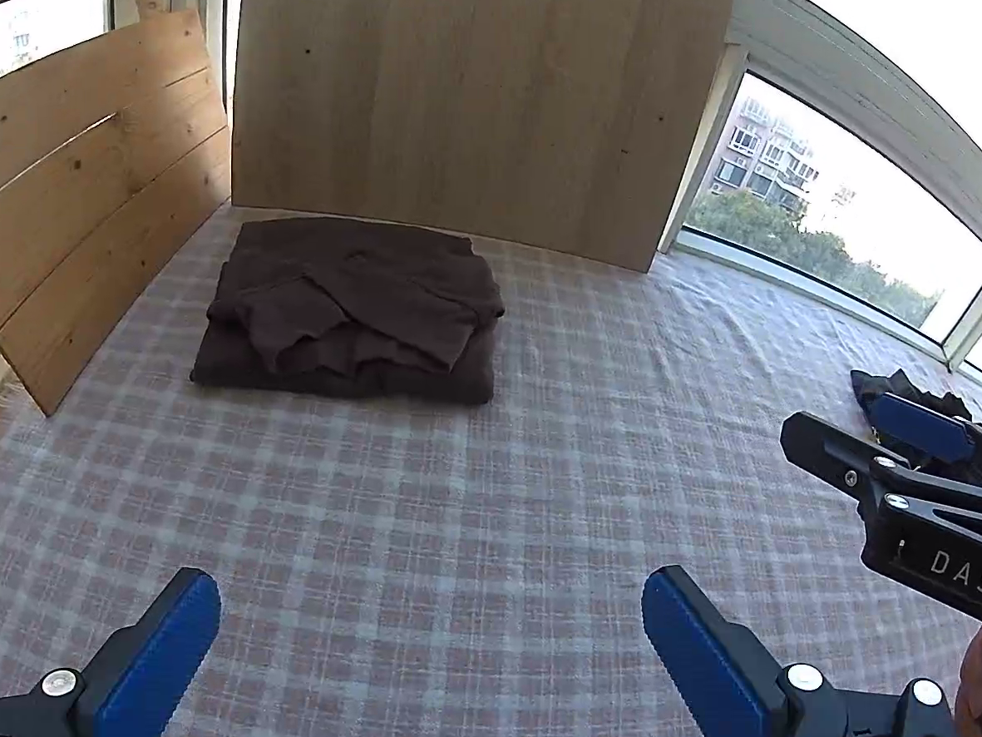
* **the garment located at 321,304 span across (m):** 0.246
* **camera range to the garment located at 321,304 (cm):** 43.3
